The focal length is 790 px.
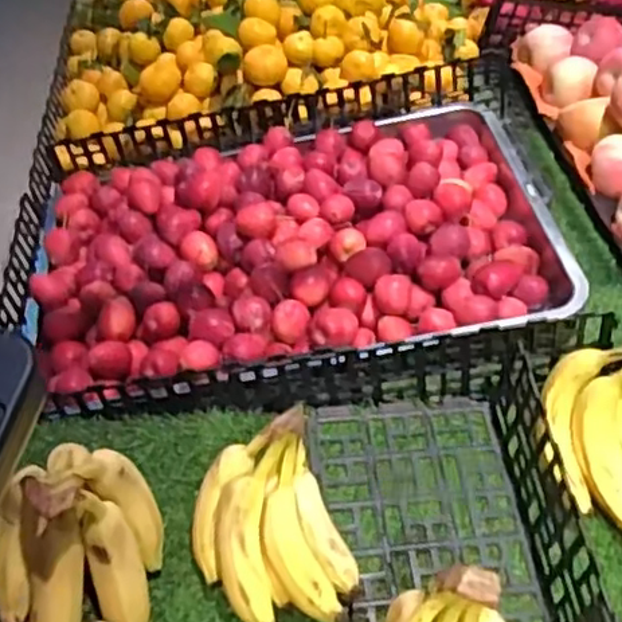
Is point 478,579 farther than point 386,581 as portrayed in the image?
No

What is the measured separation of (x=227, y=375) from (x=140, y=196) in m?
0.314

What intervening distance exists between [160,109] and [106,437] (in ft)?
1.674

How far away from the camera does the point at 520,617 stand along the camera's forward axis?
2.251ft

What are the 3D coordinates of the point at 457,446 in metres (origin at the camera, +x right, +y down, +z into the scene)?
(0.141, 0.130, 0.777)

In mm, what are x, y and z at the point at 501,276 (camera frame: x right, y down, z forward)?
(197, -37, 823)

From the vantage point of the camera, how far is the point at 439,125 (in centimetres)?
106.9

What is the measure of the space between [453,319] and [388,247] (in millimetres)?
107

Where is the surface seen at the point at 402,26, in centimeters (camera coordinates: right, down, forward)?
(13.3, -41.4, 112.6)

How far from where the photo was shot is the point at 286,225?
913 mm

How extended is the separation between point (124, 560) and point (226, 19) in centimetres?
78.2

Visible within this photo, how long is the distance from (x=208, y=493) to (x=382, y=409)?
19.5 centimetres

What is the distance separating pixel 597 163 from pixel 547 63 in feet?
0.889

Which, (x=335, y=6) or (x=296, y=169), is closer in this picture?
(x=296, y=169)

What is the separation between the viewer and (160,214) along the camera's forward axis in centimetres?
96.3

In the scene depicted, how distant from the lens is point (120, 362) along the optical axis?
0.841 meters

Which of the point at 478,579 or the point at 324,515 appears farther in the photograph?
the point at 324,515

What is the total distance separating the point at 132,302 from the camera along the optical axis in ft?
2.857

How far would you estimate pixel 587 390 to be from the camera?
74.7 cm

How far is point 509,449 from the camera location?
2.518 ft

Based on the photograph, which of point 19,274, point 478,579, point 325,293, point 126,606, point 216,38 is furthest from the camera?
point 216,38

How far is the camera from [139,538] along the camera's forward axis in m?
0.672

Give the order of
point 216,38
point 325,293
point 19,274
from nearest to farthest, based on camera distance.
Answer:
point 325,293
point 19,274
point 216,38
